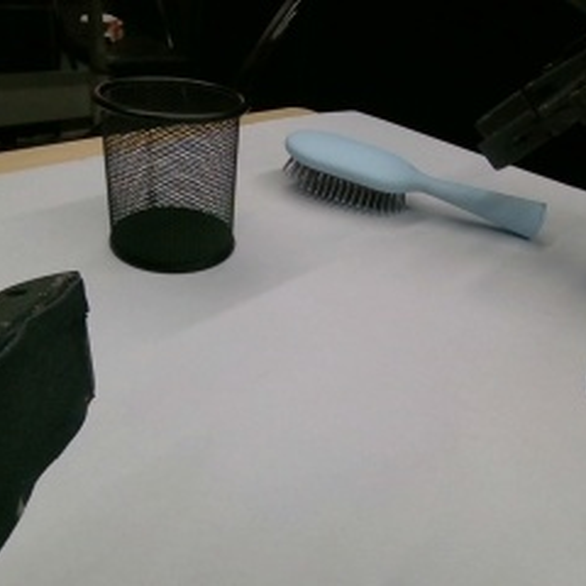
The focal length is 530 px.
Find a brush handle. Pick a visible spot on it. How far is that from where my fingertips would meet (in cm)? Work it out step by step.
Where the fingertips would meet: at (354, 302), depth ≈ 11.2 cm
Brush handle: at (513, 213), depth ≈ 43.9 cm
Ahead = object depth − fingertip depth = 43.9 − 11.2 = 32.7 cm
Right of the fingertips ≈ 16.2 cm
Down from the fingertips ≈ -6.8 cm
Total distance = √(ahead² + right² + down²) = √(32.7² + 16.2² + (-6.8)²) = 37.1 cm
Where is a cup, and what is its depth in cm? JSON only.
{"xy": [169, 115], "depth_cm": 27.6}
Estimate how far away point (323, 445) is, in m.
0.23
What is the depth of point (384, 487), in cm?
22.1
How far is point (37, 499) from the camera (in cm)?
19.6
